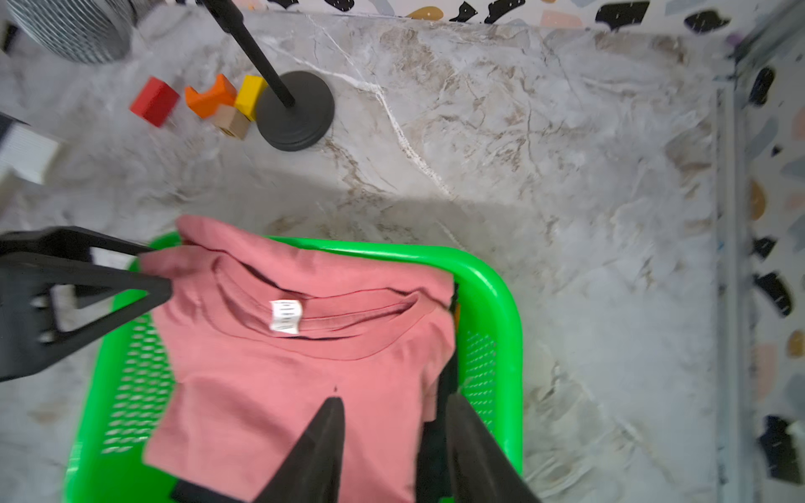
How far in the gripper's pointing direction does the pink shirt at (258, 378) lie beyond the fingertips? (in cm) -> The pink shirt is 12.3 centimeters ahead.
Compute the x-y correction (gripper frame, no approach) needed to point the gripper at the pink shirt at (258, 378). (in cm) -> To line the gripper up with the pink shirt at (258, 378) in its own frame, it should move 13.2 centimeters to the left and 13.2 centimeters down.
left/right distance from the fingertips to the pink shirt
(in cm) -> 13.2 centimeters to the left to line up with the pink shirt.
